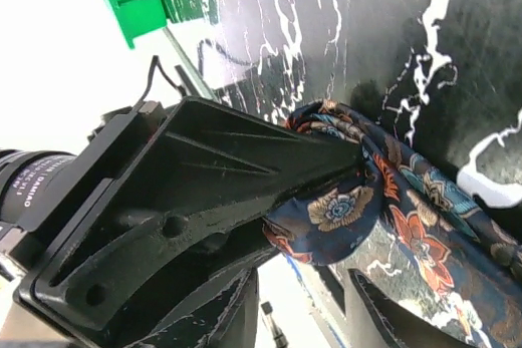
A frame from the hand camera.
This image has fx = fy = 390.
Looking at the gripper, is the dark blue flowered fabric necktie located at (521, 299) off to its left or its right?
right

